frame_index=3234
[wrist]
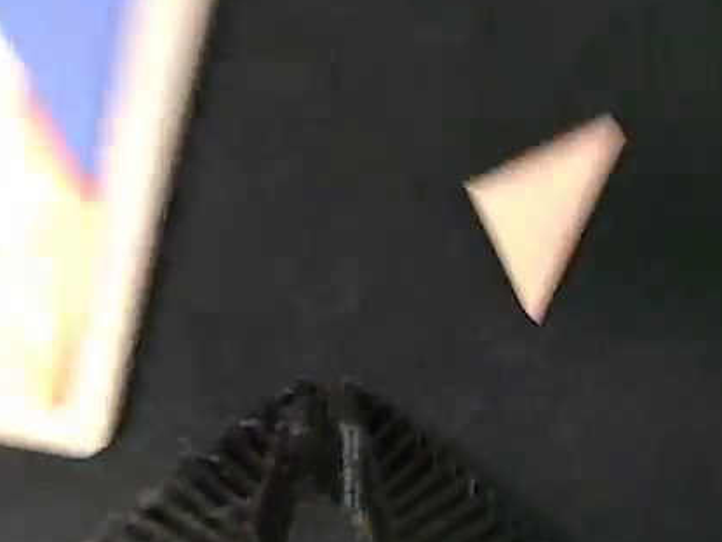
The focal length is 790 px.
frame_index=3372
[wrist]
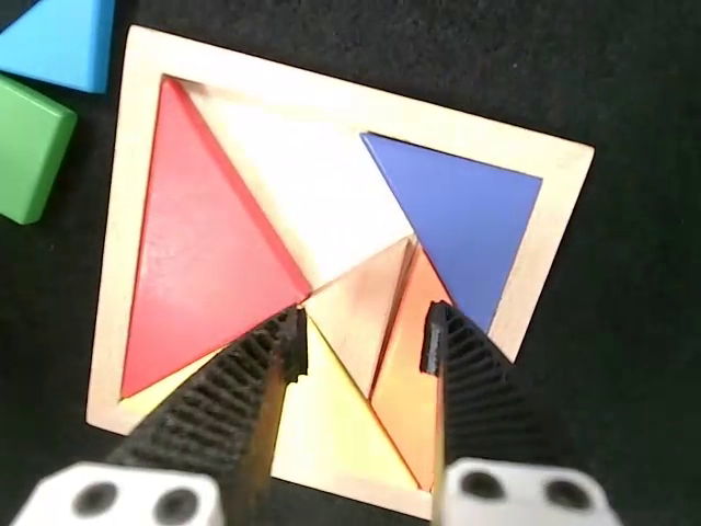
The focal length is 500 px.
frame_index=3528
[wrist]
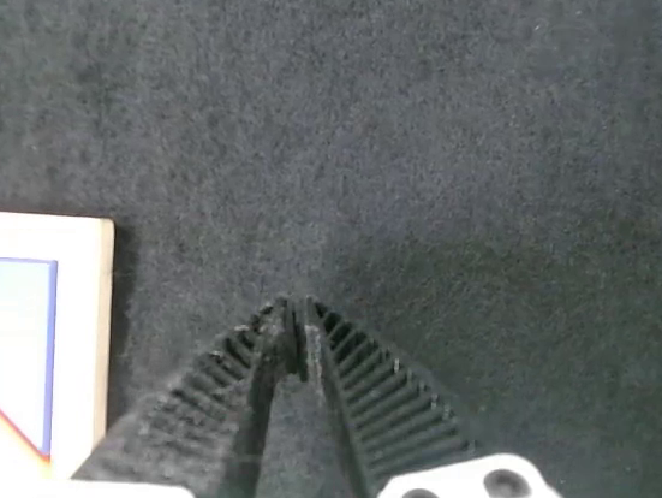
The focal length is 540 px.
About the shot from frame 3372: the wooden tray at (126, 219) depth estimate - 5.6 inches.
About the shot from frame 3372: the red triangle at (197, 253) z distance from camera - 5.6 inches.
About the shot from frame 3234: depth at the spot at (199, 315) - 7.7 inches.
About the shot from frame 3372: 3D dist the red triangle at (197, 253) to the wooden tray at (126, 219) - 0.9 inches.
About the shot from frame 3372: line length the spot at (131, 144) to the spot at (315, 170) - 2.0 inches.
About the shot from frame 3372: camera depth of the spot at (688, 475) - 6.2 inches.
